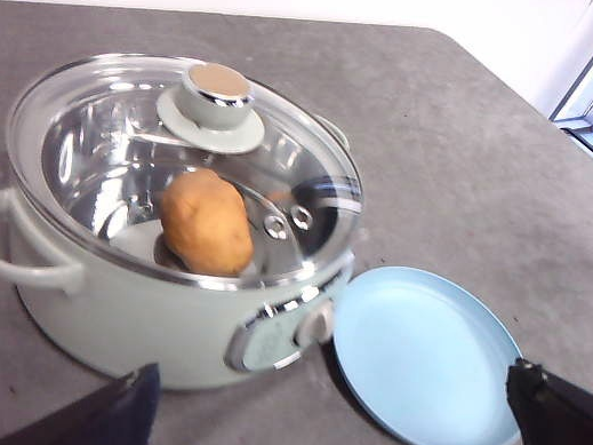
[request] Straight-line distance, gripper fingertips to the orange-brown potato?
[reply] 262 millimeters
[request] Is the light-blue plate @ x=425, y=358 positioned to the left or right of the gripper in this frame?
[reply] Right
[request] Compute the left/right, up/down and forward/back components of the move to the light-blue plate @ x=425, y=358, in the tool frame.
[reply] Right: 84 millimeters; down: 174 millimeters; forward: 312 millimeters
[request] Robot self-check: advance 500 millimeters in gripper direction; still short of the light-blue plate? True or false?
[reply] False
